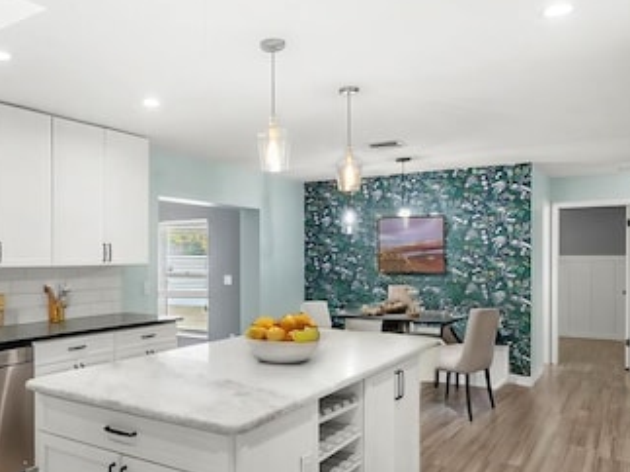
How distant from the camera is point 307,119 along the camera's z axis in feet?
14.4

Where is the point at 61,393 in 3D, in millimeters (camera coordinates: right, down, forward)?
(-910, 565, 1979)

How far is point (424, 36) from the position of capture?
9.32ft

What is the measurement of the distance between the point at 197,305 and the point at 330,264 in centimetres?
187

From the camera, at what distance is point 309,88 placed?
141 inches

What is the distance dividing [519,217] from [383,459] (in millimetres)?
4733

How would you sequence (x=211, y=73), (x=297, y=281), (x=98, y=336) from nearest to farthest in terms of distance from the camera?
(x=211, y=73) → (x=98, y=336) → (x=297, y=281)

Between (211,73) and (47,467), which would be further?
(211,73)

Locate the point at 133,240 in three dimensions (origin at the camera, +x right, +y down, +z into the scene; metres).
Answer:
(-1.50, 0.04, 4.66)

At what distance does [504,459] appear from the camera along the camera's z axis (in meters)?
4.38

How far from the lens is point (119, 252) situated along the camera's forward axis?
4519 mm

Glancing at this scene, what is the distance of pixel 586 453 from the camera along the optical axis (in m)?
4.60

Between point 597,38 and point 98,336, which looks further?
point 98,336

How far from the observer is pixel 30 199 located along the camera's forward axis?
3716mm

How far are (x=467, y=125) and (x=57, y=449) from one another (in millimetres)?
3862

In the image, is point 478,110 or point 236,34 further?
point 478,110

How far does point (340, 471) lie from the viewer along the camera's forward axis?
2.47m

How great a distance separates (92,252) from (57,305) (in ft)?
1.59

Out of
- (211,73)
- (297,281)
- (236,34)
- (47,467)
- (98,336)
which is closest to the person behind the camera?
(47,467)

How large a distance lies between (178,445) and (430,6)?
1935mm

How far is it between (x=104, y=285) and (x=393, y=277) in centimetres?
394

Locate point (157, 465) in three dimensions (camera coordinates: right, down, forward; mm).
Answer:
(-520, 751, 1854)

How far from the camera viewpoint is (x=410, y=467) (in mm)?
3213
